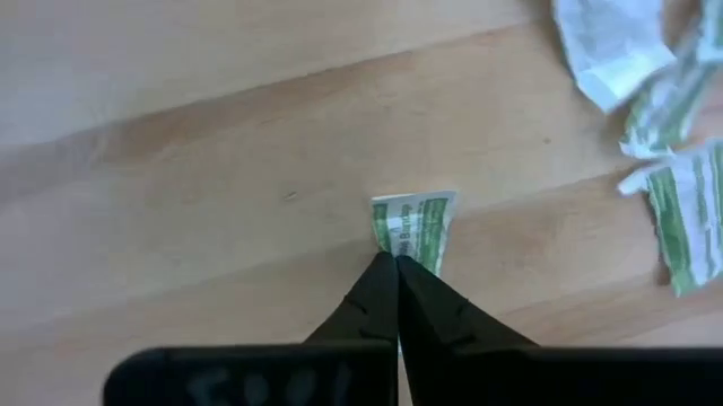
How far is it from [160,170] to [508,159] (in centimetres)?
9.6

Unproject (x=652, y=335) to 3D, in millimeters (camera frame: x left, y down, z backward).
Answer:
(-105, 47, -132)

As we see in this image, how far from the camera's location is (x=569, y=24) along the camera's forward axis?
0.094m

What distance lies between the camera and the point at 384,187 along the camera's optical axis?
104mm

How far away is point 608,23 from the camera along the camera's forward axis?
95mm

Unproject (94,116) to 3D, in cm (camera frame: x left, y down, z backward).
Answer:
(6.5, -2.2, -8.7)

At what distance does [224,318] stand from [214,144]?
0.052 m

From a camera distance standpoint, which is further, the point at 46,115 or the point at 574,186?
the point at 574,186

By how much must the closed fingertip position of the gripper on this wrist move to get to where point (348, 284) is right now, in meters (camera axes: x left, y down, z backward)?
(0.015, 0.005, -0.003)

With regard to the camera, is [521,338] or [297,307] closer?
[521,338]

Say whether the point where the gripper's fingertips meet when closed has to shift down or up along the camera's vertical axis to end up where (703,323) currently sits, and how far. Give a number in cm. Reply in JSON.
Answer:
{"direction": "down", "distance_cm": 2.3}

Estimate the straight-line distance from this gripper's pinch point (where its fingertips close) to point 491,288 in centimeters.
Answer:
3.4

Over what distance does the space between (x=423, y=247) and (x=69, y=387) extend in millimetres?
117

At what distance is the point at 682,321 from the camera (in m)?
0.131

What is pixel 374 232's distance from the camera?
0.355ft

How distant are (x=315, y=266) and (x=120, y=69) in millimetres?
70

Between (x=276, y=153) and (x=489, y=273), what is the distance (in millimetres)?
76

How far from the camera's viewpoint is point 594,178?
112 mm

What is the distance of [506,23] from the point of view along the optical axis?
9.4 cm

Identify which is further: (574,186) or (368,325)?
(574,186)

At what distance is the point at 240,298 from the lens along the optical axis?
10.9cm

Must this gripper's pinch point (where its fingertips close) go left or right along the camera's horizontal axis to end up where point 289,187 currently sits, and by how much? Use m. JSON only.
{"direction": "left", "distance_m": 0.031}

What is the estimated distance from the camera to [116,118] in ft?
0.290

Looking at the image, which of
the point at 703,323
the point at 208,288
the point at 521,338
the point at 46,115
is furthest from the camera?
the point at 703,323

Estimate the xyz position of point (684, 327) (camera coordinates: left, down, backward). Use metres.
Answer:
(-0.116, 0.044, -0.132)

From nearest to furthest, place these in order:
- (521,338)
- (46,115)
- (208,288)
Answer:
(521,338)
(46,115)
(208,288)

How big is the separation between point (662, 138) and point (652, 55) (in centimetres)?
2.5
